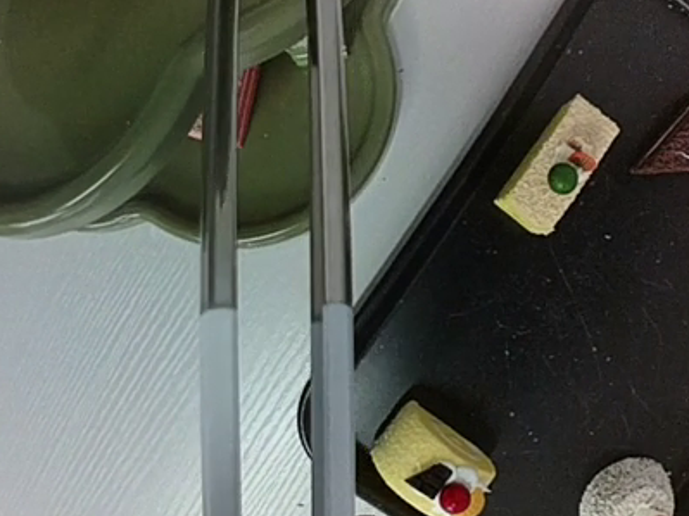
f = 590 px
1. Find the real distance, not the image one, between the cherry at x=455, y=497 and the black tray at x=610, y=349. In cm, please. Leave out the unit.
12.2
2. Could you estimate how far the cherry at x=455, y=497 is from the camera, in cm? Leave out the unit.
25.3
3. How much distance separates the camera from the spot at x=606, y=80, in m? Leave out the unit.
0.295
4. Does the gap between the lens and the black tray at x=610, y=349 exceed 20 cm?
yes
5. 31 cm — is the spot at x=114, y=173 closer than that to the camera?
yes
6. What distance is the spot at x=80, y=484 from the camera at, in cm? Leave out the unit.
32.9
